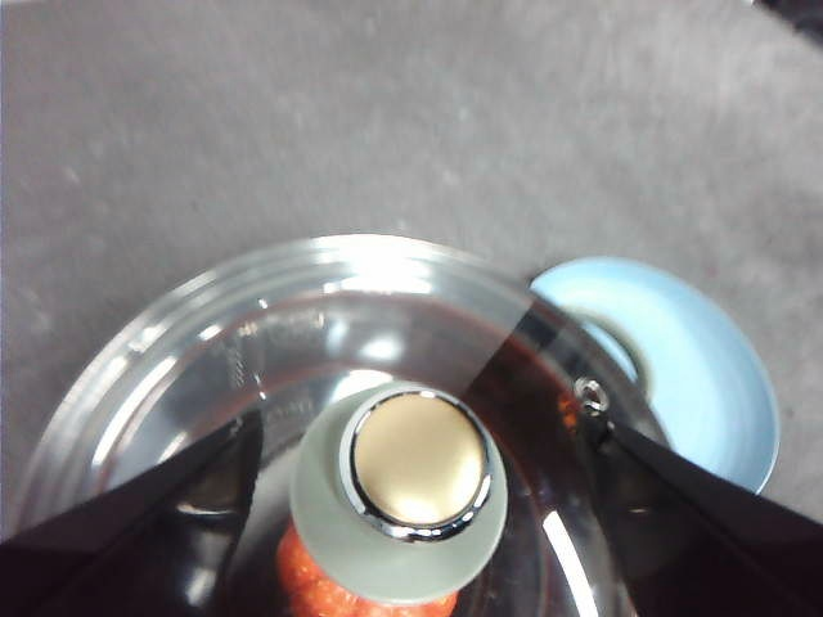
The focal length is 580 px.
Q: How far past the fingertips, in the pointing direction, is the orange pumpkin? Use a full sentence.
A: Counting only the direction the gripper points, the orange pumpkin is ahead of the jaw tips by 2.6 in.
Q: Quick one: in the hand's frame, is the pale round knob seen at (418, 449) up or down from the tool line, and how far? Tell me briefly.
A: It's 1.1 in down in the gripper's frame.
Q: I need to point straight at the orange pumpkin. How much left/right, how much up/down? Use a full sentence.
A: For the TCP to aim directly at the orange pumpkin, the required in-plane correction is 1.7 in to the left and 4.7 in down.
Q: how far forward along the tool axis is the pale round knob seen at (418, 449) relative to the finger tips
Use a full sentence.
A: The pale round knob seen at (418, 449) lies ahead of the gripper tips, along the gripper axis, by 1.2 in.
